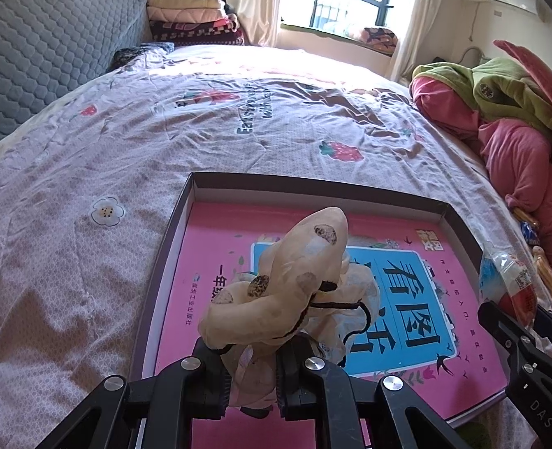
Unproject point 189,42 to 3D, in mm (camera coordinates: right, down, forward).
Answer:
(-526, -1219, 1289)

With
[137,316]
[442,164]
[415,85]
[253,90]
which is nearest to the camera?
[137,316]

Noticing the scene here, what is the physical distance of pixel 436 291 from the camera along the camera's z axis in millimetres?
197

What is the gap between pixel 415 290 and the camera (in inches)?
7.68

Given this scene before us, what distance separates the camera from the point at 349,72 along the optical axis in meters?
0.912

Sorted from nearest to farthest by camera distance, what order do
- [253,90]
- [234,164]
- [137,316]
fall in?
[137,316]
[234,164]
[253,90]

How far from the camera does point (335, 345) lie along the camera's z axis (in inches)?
4.47

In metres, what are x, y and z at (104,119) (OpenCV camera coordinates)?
(-0.283, -0.188, 0.333)

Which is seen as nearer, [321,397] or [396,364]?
[321,397]

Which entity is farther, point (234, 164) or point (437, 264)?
point (234, 164)

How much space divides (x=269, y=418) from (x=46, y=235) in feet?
0.774

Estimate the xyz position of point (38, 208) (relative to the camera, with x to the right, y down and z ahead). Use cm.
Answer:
(-24.7, -2.5, 18.0)

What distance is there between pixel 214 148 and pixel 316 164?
0.133 metres

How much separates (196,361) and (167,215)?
0.557 feet

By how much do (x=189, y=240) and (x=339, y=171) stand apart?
0.704ft

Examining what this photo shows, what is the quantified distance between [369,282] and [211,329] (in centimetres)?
8.0

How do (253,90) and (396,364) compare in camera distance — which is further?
(253,90)

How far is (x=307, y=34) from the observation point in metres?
2.061

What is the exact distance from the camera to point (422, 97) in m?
0.726

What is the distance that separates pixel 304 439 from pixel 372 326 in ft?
0.304

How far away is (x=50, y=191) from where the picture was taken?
0.200 meters

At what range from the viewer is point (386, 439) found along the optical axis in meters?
0.044

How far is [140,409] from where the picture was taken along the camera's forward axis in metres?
0.052
